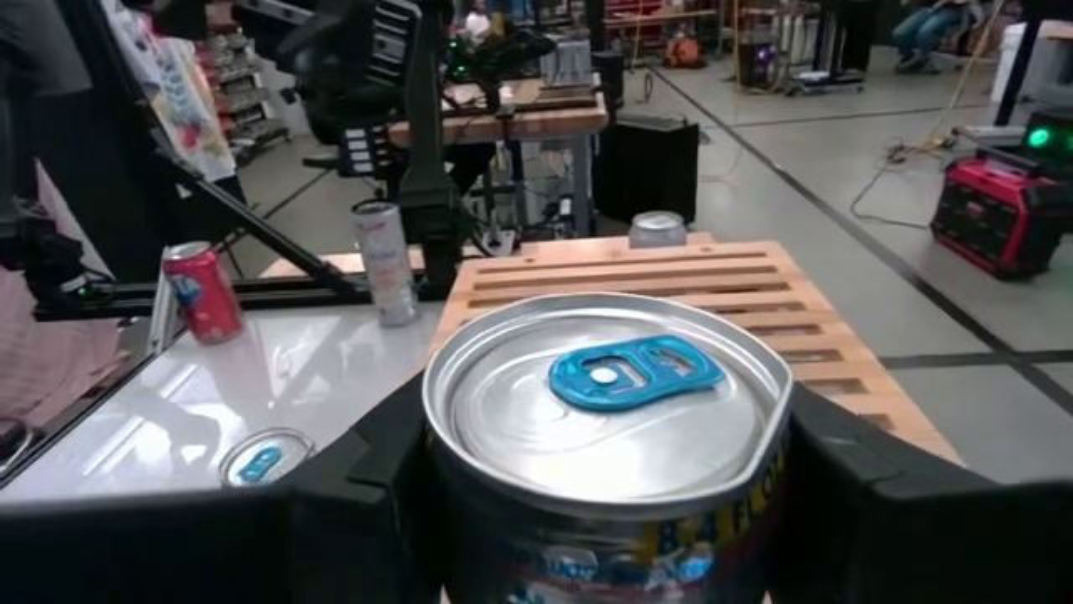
dist the slim can at <378, 218> to the red can at <195, 275>? In metres, please. Answer: 0.222 m.
How wide do my fingers need to spread to hold the slim can at <378, 218>? In metres, please. Answer: 0.050 m.
The red can at <195, 275>, length end to end? In metres, please. Answer: 0.119 m.
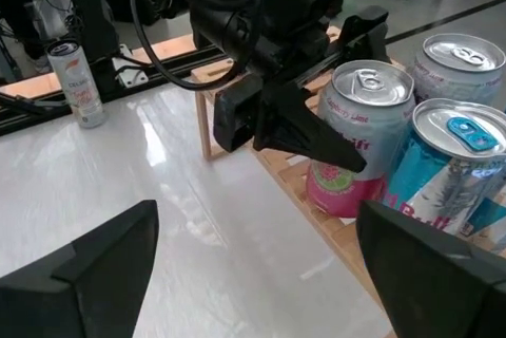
How wide do my fingers need to spread to hold the white can at <65, 52>? In metres, please. Answer: 0.055 m.
The white can at <65, 52>, length end to end? In metres, please. Answer: 0.158 m.
